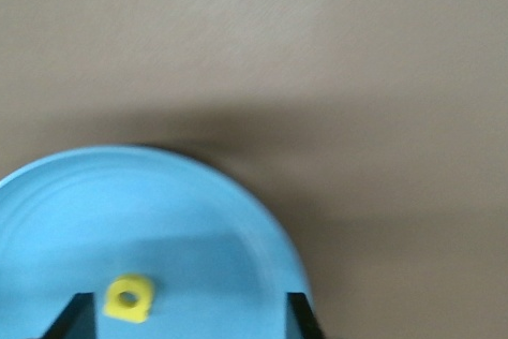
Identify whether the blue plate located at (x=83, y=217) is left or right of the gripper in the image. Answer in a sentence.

In the photo, the blue plate located at (x=83, y=217) is found to the left of the gripper.

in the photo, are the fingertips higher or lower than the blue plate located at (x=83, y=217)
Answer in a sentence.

In the photo, the fingertips appear lower than the blue plate located at (x=83, y=217).

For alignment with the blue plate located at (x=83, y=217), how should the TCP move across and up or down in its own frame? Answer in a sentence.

To center the blue plate located at (x=83, y=217) on the tool axis, the gripper moves 6.3 cm left and 2.1 cm up.

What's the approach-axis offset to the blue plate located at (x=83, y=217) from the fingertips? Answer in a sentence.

The along-axis distance from the fingertips to the blue plate located at (x=83, y=217) works out to 6.4 cm.

